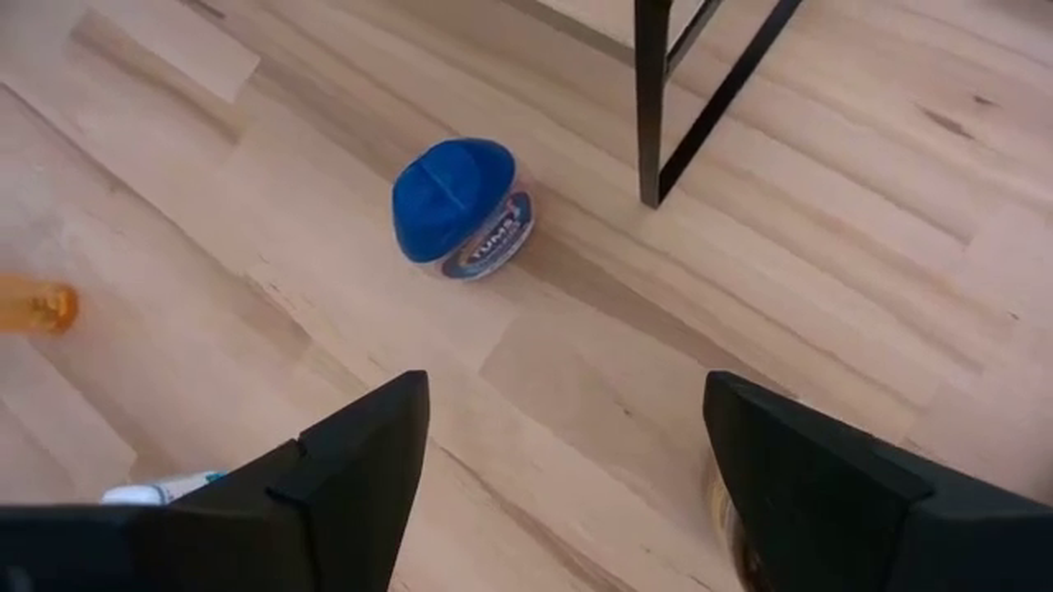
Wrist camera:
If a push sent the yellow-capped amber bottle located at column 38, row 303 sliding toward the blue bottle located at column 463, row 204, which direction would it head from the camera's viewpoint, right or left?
Right
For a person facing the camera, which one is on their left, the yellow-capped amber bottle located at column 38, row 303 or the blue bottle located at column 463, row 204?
The blue bottle
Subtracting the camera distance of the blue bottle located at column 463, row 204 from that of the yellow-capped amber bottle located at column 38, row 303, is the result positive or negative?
Positive
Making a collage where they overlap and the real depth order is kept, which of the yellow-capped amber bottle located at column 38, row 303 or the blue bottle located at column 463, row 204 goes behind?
The yellow-capped amber bottle
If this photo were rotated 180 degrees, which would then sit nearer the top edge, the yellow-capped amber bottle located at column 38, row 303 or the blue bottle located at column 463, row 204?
The yellow-capped amber bottle
